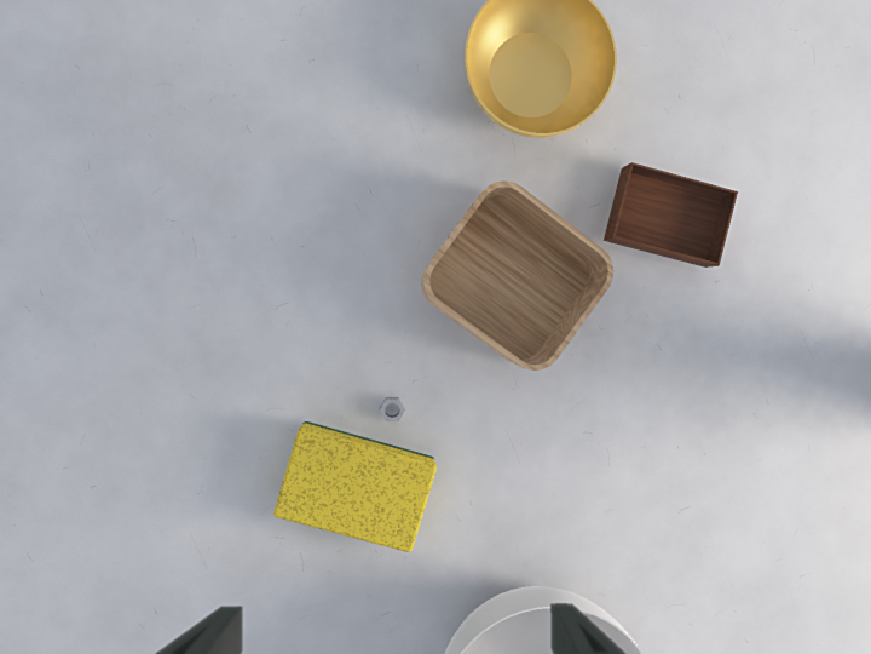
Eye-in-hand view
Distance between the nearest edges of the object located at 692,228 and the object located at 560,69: 44 millimetres
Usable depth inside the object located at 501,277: 40 millimetres
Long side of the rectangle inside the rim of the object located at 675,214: 77 millimetres
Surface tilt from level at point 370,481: 0°
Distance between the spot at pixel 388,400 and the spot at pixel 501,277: 119 millimetres
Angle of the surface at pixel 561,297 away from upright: 90°
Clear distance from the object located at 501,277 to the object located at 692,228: 18 millimetres
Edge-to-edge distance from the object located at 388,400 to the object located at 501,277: 68 millimetres
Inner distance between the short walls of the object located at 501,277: 98 millimetres
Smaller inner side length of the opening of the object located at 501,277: 87 millimetres
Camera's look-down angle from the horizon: 85°
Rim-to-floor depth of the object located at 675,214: 17 millimetres
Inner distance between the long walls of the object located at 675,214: 51 millimetres
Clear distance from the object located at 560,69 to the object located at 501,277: 35 millimetres
